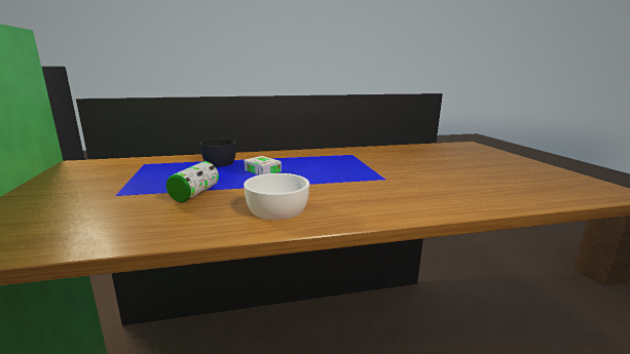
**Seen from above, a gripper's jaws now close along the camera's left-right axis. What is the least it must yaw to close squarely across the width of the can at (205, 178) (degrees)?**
16 deg

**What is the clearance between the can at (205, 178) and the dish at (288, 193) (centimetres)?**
12.0 cm

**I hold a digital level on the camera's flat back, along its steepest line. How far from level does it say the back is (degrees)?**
72 deg

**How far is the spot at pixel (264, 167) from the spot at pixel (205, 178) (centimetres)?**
19.4 cm

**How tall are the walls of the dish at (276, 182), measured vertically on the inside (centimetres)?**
5.2 cm

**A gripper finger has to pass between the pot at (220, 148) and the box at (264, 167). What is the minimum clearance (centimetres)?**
6.6 cm

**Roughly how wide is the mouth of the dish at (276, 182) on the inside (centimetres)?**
12.7 cm

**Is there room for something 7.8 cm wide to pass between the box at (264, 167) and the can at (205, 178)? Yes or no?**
yes

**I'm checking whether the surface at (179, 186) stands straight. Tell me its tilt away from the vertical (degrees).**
1 deg

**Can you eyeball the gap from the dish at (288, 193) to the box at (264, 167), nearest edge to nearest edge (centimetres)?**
16.1 cm

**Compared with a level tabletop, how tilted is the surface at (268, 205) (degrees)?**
83 deg

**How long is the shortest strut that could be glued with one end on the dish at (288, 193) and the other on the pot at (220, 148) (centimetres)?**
29.2 cm

